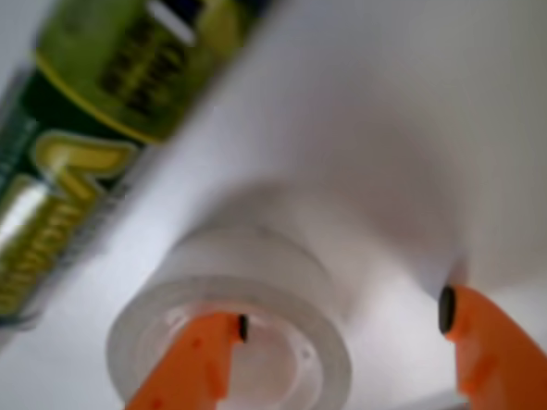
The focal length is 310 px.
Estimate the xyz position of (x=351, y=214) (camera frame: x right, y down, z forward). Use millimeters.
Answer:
(15, 2, 59)

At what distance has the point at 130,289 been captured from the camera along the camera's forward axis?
0.229 ft

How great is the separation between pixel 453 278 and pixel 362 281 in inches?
0.71

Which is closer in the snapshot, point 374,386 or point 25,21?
point 25,21

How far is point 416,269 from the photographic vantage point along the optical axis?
0.062 m

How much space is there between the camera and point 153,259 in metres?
0.066

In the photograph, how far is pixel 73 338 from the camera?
0.252 ft

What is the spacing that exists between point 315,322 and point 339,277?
0.054 feet

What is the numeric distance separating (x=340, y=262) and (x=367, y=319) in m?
0.016

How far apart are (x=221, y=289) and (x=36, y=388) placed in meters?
0.076

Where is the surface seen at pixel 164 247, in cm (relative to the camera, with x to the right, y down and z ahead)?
(-2.2, 0.9, 6.5)

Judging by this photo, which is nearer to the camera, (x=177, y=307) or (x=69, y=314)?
(x=177, y=307)

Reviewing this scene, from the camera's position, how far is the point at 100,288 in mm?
70

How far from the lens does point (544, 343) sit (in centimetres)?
6.6

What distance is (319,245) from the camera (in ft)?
0.203

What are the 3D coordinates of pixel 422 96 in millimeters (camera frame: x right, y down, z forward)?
(24, -17, 50)

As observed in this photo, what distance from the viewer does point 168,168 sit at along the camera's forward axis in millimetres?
58

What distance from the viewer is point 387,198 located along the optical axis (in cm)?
5.7

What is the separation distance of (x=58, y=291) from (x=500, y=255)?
0.093 meters

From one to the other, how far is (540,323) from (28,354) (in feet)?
0.398
